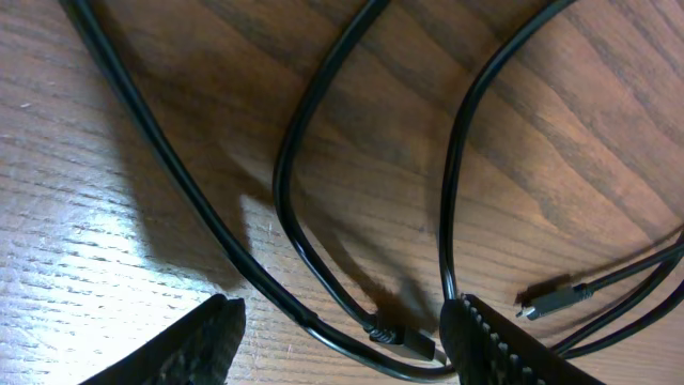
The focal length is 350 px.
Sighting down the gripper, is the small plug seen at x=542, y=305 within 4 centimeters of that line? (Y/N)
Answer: N
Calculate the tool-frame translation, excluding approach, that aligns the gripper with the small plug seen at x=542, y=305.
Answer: right: 3.3 inches / down: 1.4 inches
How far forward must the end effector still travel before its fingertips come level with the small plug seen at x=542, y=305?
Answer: ~1.6 inches
